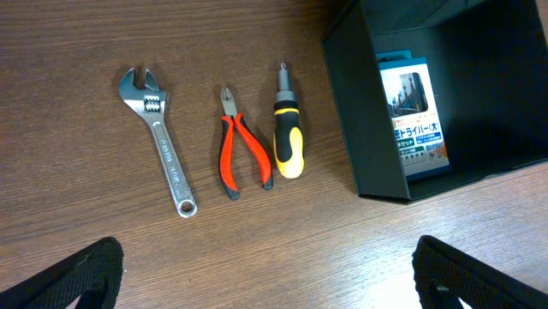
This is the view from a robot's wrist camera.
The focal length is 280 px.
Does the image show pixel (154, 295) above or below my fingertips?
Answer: Below.
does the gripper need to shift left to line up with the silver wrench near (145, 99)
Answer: Yes.
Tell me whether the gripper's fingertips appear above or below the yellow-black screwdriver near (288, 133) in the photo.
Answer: Below.
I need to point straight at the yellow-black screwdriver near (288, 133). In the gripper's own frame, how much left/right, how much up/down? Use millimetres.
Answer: 13 mm right, 27 mm down.
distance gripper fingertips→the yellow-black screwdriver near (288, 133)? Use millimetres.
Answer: Approx. 182 mm.
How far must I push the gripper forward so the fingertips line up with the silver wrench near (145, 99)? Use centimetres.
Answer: Approx. 18.4 cm.
